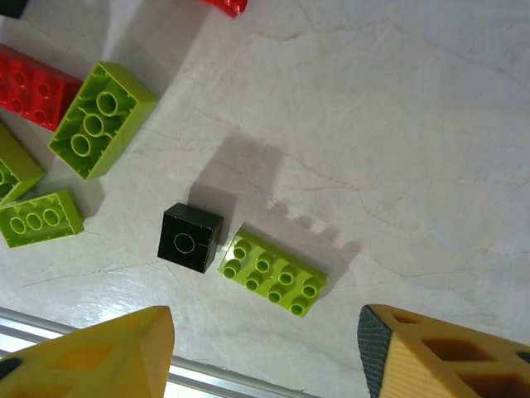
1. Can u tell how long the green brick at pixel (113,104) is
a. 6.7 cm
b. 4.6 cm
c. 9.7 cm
a
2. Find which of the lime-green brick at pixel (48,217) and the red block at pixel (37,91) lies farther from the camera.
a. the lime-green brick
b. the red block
a
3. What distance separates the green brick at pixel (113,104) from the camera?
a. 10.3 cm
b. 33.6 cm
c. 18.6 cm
c
